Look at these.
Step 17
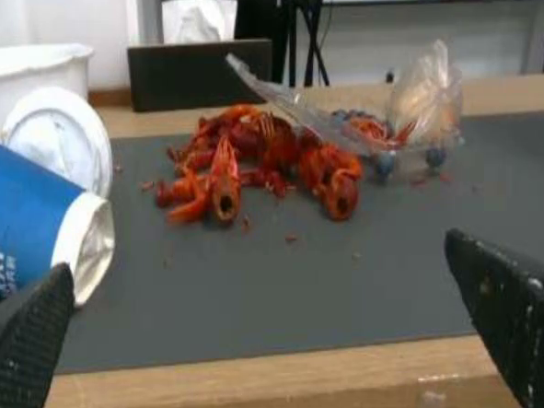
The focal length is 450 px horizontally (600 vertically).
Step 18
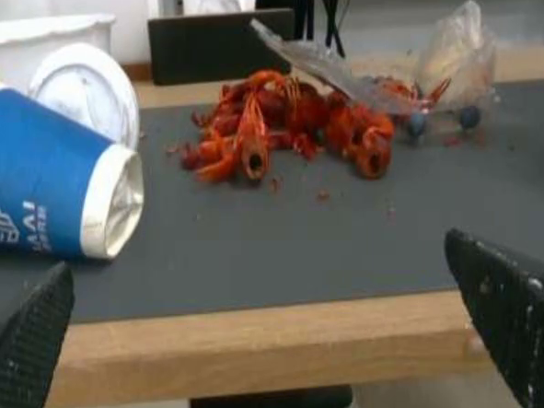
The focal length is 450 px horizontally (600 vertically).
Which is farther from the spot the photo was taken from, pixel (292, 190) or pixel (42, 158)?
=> pixel (292, 190)
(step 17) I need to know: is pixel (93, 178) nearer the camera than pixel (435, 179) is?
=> yes
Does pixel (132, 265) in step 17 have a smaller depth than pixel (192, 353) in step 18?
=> no
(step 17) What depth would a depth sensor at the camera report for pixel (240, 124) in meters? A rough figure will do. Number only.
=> 0.52
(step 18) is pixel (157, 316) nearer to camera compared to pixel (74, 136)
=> yes
